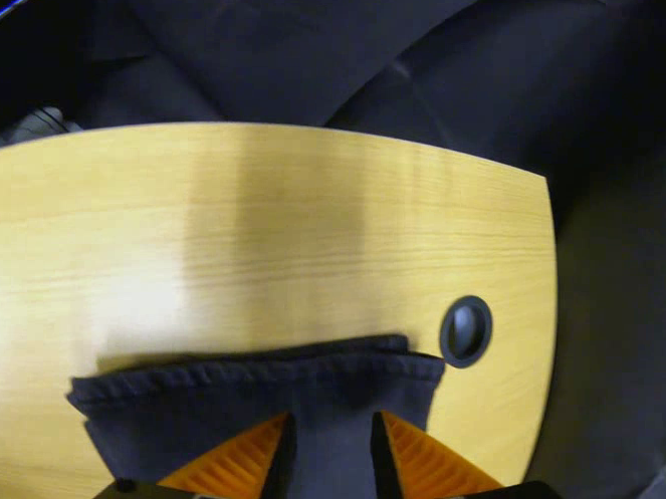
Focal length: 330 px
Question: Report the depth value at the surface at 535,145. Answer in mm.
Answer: 345 mm from the camera.

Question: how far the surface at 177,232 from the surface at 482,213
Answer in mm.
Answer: They're about 246 mm apart.

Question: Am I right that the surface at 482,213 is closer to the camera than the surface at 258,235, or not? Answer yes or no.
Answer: no

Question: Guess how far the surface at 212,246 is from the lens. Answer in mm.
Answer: About 180 mm from the camera.

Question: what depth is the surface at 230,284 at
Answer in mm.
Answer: 180 mm, roughly.

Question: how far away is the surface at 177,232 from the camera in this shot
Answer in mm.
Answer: About 172 mm.

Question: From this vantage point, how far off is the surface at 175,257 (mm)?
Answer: It's 170 mm away.

